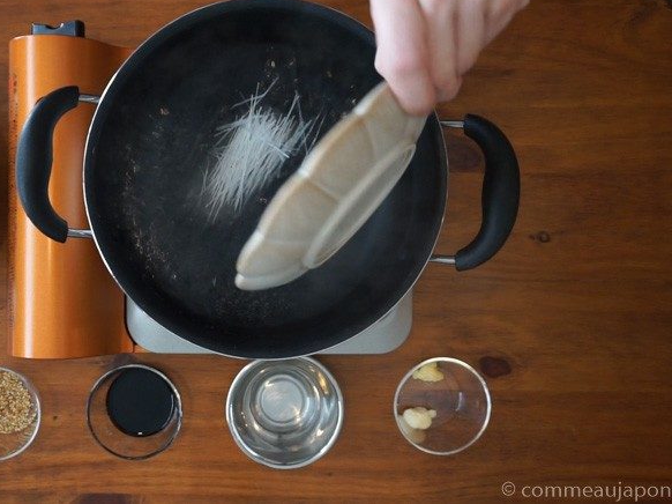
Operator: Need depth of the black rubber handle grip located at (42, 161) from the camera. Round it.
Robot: Somewhere near 73 cm.
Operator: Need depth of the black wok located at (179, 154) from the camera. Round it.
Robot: Somewhere near 75 cm.
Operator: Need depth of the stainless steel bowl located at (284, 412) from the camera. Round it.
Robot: Somewhere near 90 cm.
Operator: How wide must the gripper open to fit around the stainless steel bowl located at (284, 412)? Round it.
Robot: 10 cm, roughly.
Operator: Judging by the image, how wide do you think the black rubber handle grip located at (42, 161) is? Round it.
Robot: The black rubber handle grip located at (42, 161): about 3 cm.
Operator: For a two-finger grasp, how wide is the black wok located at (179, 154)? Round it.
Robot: Maybe 27 cm.
